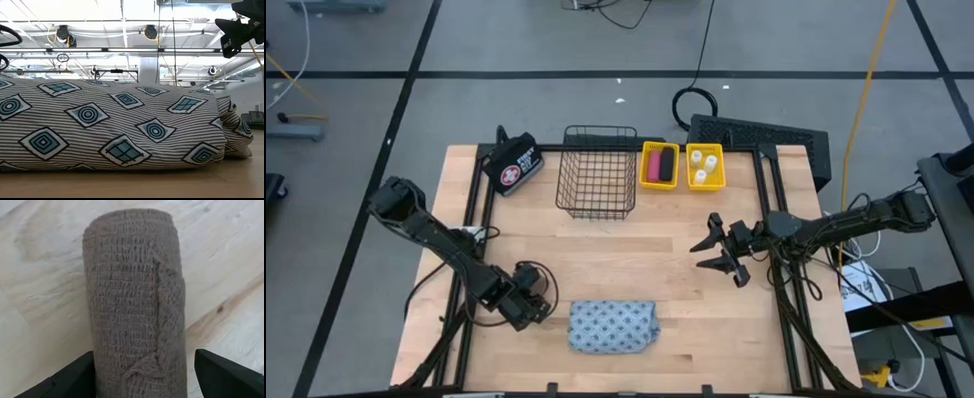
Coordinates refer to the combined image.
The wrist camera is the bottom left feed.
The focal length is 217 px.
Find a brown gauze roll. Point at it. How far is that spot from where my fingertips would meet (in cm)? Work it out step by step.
Where the fingertips would meet: at (147, 356), depth ~ 11.0 cm
Brown gauze roll: at (135, 310), depth ~ 8.1 cm
Ahead = object depth - fingertip depth = 8.1 - 11.0 = -2.9 cm
Right of the fingertips ~ -0.7 cm
Down from the fingertips ~ -2.2 cm
Distance = sqrt(ahead**2 + right**2 + down**2) = sqrt((-2.9)**2 + (-0.7)**2 + (-2.2)**2) = 3.7 cm
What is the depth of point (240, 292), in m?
0.137
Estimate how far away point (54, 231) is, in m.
0.113
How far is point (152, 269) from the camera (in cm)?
7.9
